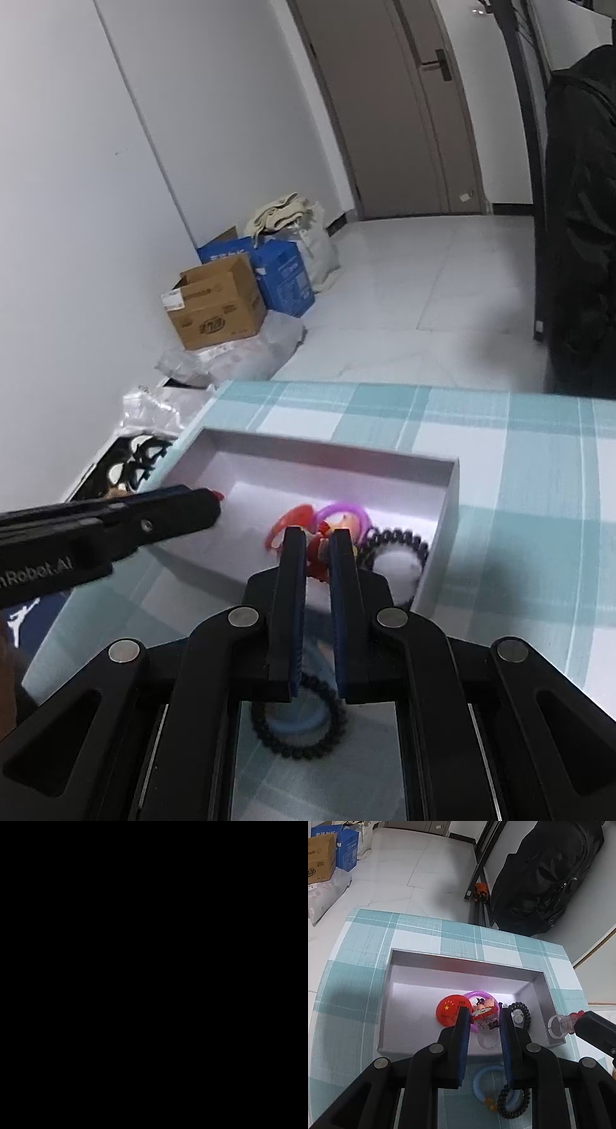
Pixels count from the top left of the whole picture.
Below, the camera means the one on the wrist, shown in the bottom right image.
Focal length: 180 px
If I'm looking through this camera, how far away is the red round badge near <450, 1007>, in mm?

Around 206mm.

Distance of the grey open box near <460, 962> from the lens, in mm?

Around 191mm.

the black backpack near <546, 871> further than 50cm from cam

No.

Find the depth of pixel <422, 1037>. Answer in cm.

Around 18.8cm.

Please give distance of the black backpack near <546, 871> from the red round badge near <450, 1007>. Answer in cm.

Around 39.6cm.

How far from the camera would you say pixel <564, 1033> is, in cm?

Around 12.5cm.

